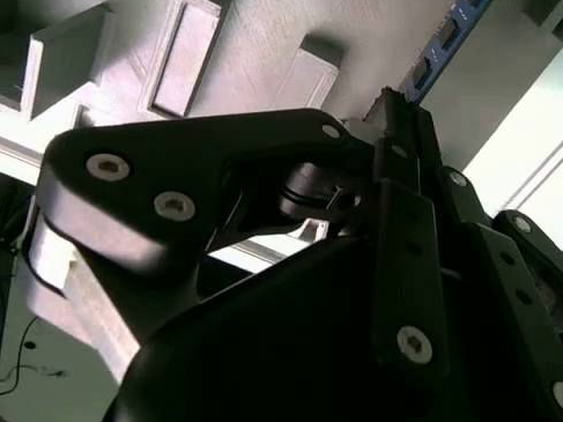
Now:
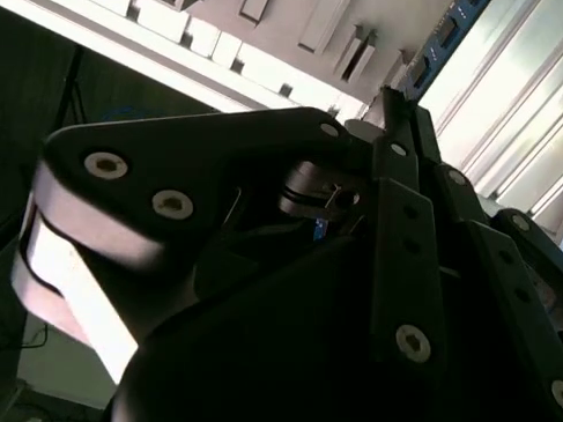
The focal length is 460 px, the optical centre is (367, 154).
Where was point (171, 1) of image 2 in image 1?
[14, 103]
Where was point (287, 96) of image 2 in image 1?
hidden
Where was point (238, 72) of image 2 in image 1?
hidden
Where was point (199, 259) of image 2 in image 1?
on the gripper
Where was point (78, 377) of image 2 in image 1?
[56, 414]
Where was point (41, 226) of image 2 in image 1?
on the gripper
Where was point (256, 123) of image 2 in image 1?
on the gripper
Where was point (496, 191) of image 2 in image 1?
hidden
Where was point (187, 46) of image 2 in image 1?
hidden
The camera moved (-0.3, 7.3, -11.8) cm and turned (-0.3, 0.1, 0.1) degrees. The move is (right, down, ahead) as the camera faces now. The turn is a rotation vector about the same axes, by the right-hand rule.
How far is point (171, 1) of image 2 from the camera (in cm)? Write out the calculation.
Match in image 1: (14, 103)
Lens distortion: small
Without the rotation = (14, 103) rotated by (0.3, -0.1, -0.1) degrees = (12, 101)
Shift in x = 12 - 171 = -159 px
Pixels from centre = 12 - 367 = -355 px
Depth = (focal length * move right - pixels from centre * move ahead) / shift = (460 * (-0.3) - (-355) * (-11.8)) / (-159) = (-138 - 4189) / (-159) = -4327 / (-159) = 27.2 cm
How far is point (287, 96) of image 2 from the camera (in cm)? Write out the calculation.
Match in image 1: hidden, so can't triangulate
Estimated depth ~ 35.4 cm
